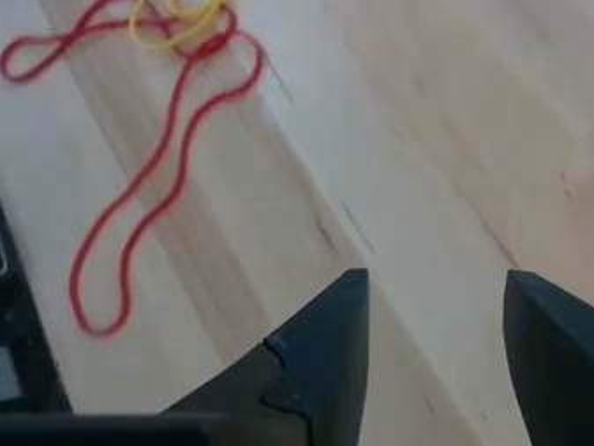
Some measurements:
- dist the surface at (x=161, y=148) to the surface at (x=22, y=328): 10.2 centimeters
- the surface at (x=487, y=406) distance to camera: 18.9 centimeters
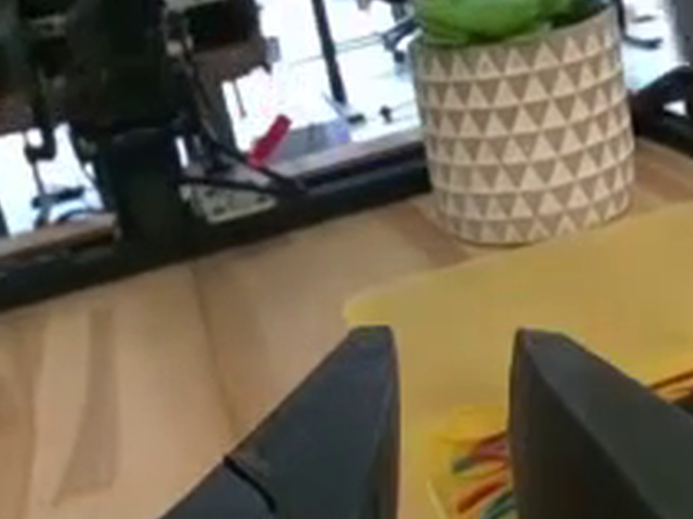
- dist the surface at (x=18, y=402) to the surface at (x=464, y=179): 28.9 centimeters
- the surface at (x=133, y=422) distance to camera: 55.1 centimeters
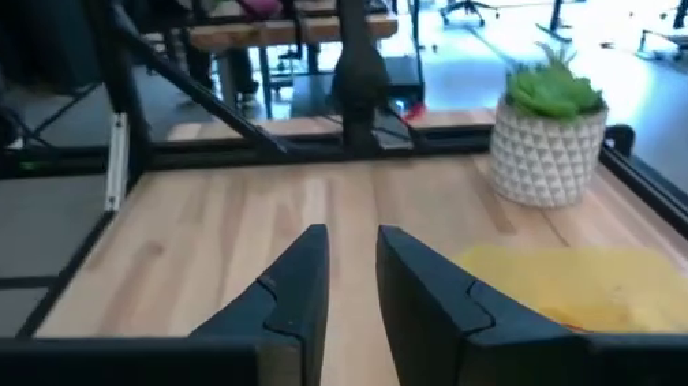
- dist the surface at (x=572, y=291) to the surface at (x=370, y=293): 20.1 centimeters
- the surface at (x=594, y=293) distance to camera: 45.9 centimeters
